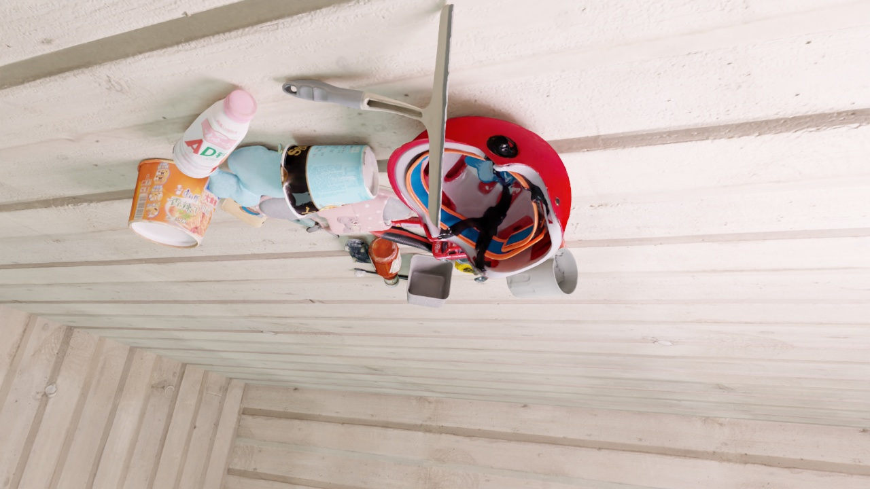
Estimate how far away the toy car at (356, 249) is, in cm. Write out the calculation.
Edge pixels: (344, 248), (368, 248)
True size ≈ 4.9 cm
Apparent size = 368 - 344 = 24 px
Focal length ≈ 620 px
Distance = focal length · true size / apparent size = 620 · 4.9 / 24 = 126.6 cm
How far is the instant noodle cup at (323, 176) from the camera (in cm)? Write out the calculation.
Edge pixels: (281, 180), (378, 180)
True size ≈ 14.2 cm
Apparent size = 378 - 281 = 97 px
Distance = focal length · true size / apparent size = 620 · 14.2 / 97 = 90.8 cm
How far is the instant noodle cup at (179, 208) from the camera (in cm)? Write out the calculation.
Edge pixels: (132, 201), (218, 201)
True size ≈ 15.1 cm
Apparent size = 218 - 132 = 86 px
Distance = focal length · true size / apparent size = 620 · 15.1 / 86 = 108.9 cm
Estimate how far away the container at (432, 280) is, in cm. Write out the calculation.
Edge pixels: (433, 256), (425, 306)
True size ≈ 10.8 cm
Apparent size = √((433 - 425)² + (306 - 256)²) = 51 px
Distance = focal length · true size / apparent size = 620 · 10.8 / 51 = 131.3 cm
